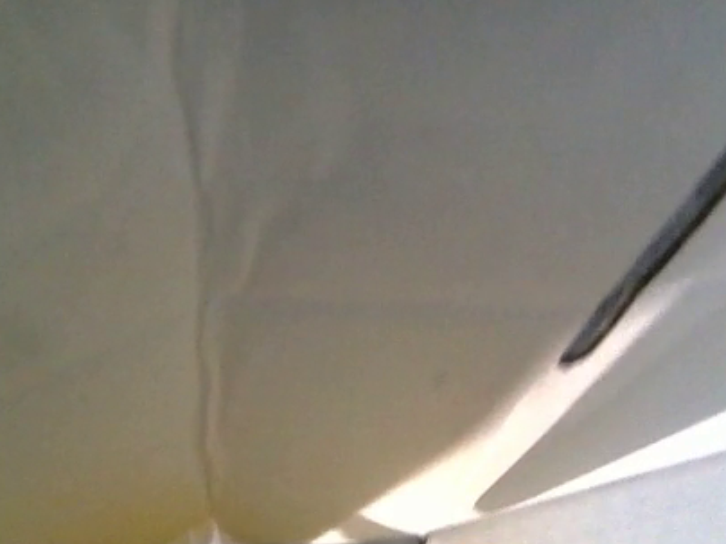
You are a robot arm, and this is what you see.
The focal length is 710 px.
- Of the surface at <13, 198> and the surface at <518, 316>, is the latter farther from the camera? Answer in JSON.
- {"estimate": true}
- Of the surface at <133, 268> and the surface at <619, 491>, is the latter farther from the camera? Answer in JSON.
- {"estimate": true}
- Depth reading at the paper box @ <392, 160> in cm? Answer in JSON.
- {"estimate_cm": 9.5}
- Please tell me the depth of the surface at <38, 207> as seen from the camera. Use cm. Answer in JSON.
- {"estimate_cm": 8.0}
